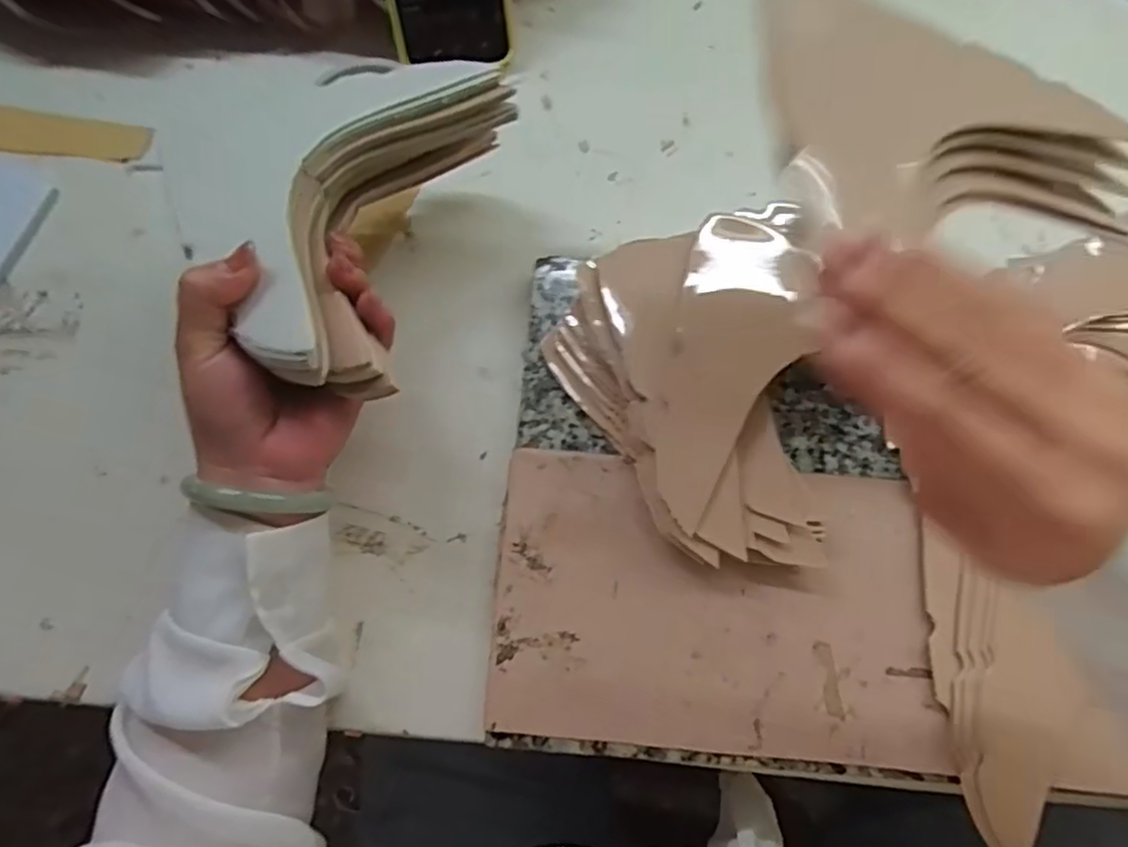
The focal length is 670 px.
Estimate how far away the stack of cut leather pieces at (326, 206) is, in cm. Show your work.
Edges: (490, 68), (344, 396)
Actual size: about 18.4 cm
Size in pixels = sqrt((490 - 344)^2 + (396 - 68)^2) = 359 px
Depth = focal length * actual size / size in pixels = 670 * 18.4 / 359 = 34.3 cm
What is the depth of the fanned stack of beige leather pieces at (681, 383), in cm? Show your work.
Edges: (713, 214), (713, 565)
Actual size: about 19.0 cm
Size in pixels = 565 - 214 = 351 px
Depth = focal length * actual size / size in pixels = 670 * 19.0 / 351 = 36.3 cm
